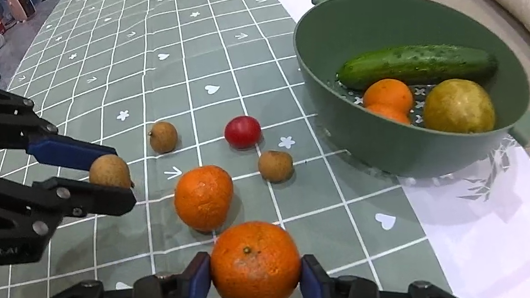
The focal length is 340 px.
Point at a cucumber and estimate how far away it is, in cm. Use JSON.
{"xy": [414, 65], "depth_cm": 26.1}
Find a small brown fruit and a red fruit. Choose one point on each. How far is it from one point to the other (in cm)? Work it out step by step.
Small brown fruit: pixel (275, 165), depth ≈ 25.3 cm
Red fruit: pixel (242, 132), depth ≈ 27.4 cm
Offset across the image ≈ 3.7 cm
Depth offset = 27.4 - 25.3 = 2.1 cm
Distance = sqrt(offset across the image^2 + depth offset^2) = sqrt(3.7^2 + 2.1^2) = 4.3 cm
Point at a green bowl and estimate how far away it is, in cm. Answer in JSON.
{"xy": [346, 26], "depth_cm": 29.3}
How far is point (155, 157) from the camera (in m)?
0.30
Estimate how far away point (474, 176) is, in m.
0.24
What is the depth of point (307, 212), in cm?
24.8
